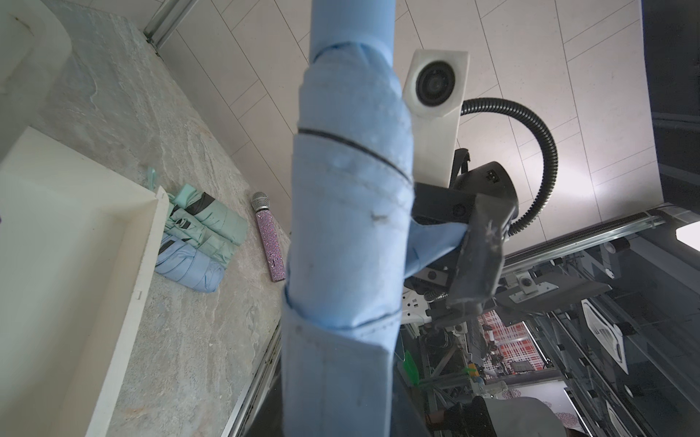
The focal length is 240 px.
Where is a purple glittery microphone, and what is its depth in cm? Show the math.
Location: (261, 202)
Edges: (257, 192), (278, 280)
Size in pixels = sqrt((278 - 257)^2 + (280 - 192)^2) = 90 px
Physical size: about 23.1 cm
Distance from the camera = focal length * physical size / size in pixels = 240 * 23.1 / 90 = 61.6 cm
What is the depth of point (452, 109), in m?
0.169
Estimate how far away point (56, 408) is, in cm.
25.1
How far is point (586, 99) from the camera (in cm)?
57.0
